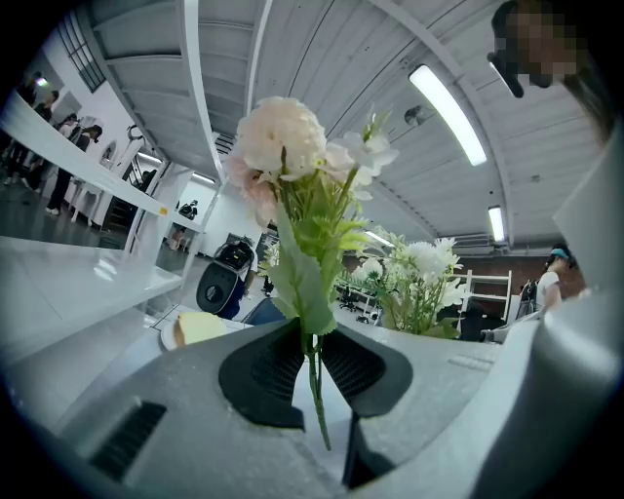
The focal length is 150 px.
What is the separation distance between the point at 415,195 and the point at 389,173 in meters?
0.75

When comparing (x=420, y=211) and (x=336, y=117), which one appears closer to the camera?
(x=336, y=117)

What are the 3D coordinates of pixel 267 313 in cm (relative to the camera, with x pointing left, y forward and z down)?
(18.6, 57.2, 28.8)

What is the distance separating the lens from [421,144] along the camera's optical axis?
1.45 metres

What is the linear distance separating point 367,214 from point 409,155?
2.17 meters

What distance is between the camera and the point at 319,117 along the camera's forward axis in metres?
1.64

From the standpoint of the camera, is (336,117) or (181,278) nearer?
(181,278)

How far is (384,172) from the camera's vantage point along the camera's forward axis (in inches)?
87.54

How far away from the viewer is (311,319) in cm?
9.2

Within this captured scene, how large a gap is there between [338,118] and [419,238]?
392.6 cm

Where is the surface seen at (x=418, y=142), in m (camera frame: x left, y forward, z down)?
(-1.399, 1.448, -1.344)

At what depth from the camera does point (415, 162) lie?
175.9 centimetres

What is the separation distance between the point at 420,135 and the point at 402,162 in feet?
1.80

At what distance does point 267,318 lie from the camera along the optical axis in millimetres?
556

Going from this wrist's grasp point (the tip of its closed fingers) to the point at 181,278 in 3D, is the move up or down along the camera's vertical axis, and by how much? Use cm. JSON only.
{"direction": "down", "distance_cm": 19.6}

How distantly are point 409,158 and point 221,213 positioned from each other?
4.95m

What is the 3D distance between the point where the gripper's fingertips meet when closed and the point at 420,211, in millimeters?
3670

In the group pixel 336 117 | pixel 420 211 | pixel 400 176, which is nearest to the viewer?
pixel 336 117

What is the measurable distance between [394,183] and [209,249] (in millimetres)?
5250

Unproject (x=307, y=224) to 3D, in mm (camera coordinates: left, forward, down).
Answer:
(3, 99, -14)

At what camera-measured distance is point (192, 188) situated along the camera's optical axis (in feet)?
12.33

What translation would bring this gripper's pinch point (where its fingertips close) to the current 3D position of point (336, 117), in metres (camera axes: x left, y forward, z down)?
(-0.320, 1.463, -1.741)

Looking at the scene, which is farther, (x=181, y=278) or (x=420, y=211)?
(x=420, y=211)

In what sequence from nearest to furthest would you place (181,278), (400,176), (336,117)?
(181,278)
(336,117)
(400,176)

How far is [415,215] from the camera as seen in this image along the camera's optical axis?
115.75 inches

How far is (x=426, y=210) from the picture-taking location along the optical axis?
104.63 inches
